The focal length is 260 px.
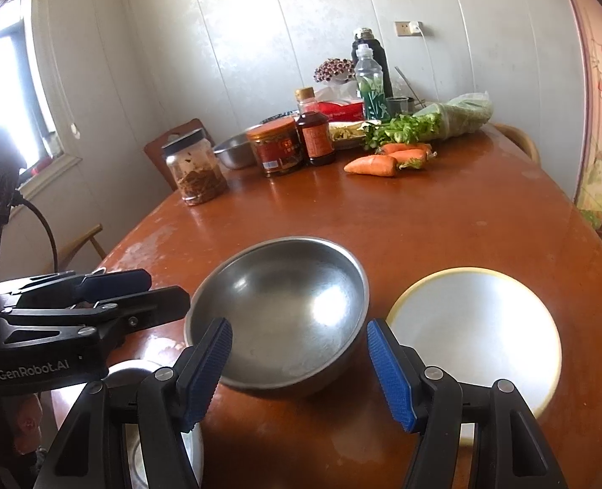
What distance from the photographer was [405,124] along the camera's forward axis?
40.8cm

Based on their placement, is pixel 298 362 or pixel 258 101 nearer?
pixel 298 362

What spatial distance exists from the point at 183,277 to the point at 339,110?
57.5cm

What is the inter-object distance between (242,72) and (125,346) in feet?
4.182

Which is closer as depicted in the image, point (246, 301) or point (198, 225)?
point (246, 301)

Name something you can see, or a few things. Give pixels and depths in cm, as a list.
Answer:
- steel bowl (279, 311): 17.3 cm
- yellow-rimmed bowl (475, 337): 14.1 cm

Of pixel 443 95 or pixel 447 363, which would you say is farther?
pixel 443 95

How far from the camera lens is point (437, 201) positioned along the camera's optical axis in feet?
0.977

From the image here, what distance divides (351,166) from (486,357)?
34.4 cm

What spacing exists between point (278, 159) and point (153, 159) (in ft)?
2.845

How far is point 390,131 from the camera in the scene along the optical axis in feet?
1.362

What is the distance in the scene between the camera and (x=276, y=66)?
1006 millimetres

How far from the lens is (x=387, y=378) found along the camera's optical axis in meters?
0.084

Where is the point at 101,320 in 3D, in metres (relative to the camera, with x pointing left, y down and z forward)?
(0.085, 0.031, 0.082)

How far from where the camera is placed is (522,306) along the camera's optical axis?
116 mm

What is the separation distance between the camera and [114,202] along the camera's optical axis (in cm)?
102.3

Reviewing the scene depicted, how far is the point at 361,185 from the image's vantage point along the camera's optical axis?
0.378 metres

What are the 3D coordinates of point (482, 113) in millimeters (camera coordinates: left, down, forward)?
(-426, -315, 444)
